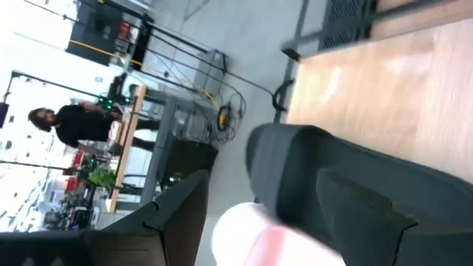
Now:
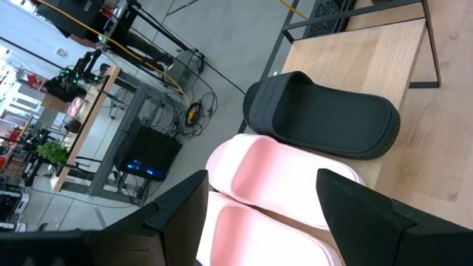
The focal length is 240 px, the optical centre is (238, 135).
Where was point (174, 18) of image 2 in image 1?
[191, 22]
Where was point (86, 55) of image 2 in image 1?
[115, 80]
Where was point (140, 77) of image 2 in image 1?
[167, 90]
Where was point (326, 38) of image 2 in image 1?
[346, 52]
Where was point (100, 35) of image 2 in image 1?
[122, 58]
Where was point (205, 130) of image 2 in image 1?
[237, 133]
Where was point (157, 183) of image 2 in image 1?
hidden
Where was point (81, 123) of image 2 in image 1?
[121, 145]
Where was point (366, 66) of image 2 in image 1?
[419, 98]
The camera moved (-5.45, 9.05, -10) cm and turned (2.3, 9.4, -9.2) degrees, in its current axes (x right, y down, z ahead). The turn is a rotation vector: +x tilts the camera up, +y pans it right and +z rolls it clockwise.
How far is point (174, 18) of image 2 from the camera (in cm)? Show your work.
Match in image 1: (191, 22)
Lens distortion: small
Corrected for the turn = (191, 22) rotated by (-2.3, -9.4, 9.2) degrees = (169, 20)
Parallax in x = 169 − 174 = -5 px, too small to triangulate
Estimated depth ≈ 419.5 cm
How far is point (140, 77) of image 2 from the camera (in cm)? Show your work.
Match in image 1: (167, 90)
Lens distortion: small
Corrected for the turn = (167, 90) rotated by (-2.3, -9.4, 9.2) degrees = (131, 83)
Parallax in x = 131 − 140 = -9 px, too small to triangulate
Estimated depth ≈ 271.4 cm
